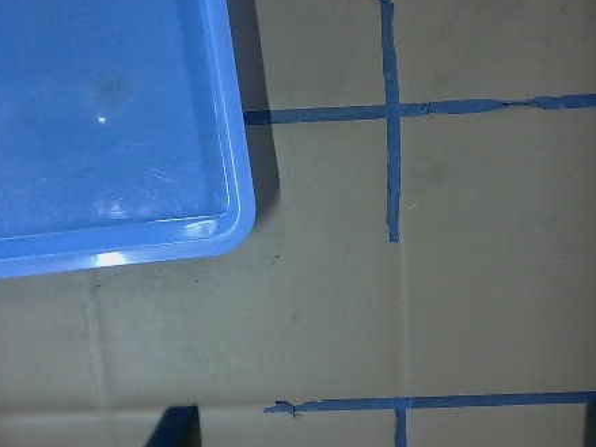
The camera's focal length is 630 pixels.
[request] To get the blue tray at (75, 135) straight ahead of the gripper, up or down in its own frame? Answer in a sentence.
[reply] In the end effector's frame, pointing straight at the blue tray at (75, 135) requires the gripper to move up.
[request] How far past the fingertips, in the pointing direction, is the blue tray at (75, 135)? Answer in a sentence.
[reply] The forward distance from the fingertips along the tool axis to the blue tray at (75, 135) is 12.9 inches.
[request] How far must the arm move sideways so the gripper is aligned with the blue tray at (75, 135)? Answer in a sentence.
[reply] The side offset from the fingertips to the blue tray at (75, 135) works out to 8.5 inches left.
